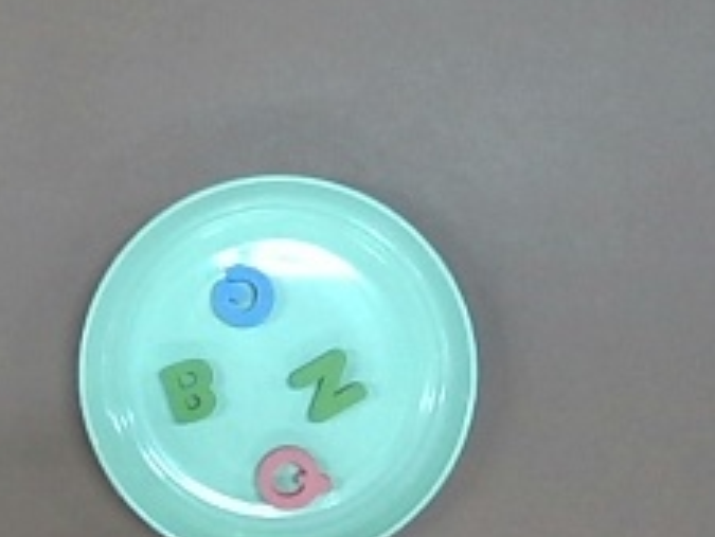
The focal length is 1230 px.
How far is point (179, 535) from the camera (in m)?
0.624
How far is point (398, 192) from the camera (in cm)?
62.9
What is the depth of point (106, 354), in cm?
62.5
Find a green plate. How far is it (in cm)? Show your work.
Pixel: (274, 341)
Edge pixels: (81, 373), (475, 373)
Span in pixels = 475 - 81 = 394 px
Real span ~ 19.7 cm
Distance from the camera = focal length * real span / span in pixels = 1230 * 19.7 / 394 = 61.5 cm
